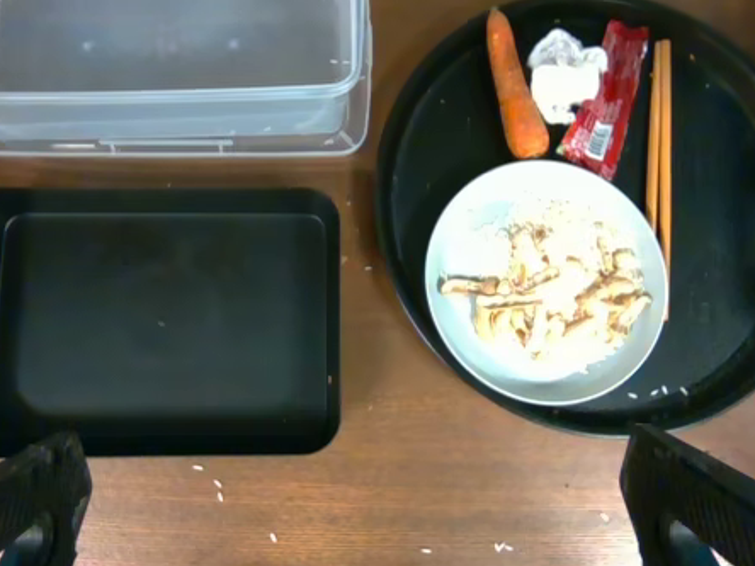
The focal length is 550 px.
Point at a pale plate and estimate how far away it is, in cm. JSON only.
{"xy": [495, 203], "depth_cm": 43.5}
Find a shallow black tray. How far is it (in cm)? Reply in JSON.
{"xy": [140, 323], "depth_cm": 41.5}
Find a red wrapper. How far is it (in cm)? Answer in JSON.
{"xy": [607, 101], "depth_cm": 45.2}
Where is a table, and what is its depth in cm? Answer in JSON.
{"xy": [225, 492], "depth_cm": 39.5}
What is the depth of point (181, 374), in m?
0.410
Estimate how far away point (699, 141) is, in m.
0.466
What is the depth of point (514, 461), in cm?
41.0
